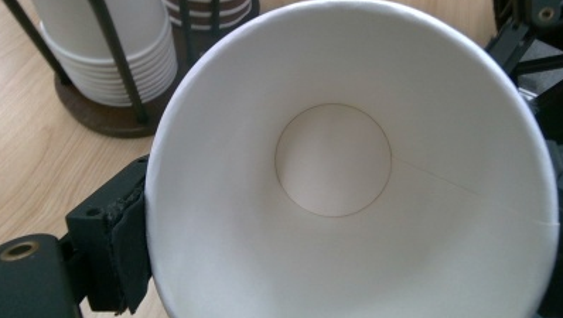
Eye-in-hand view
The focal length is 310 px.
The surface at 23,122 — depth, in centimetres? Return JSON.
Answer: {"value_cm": 21.8}
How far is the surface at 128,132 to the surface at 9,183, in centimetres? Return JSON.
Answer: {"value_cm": 7.9}
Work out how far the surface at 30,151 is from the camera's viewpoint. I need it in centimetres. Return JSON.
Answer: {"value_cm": 21.0}
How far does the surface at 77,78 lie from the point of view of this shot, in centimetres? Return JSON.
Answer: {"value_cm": 20.2}
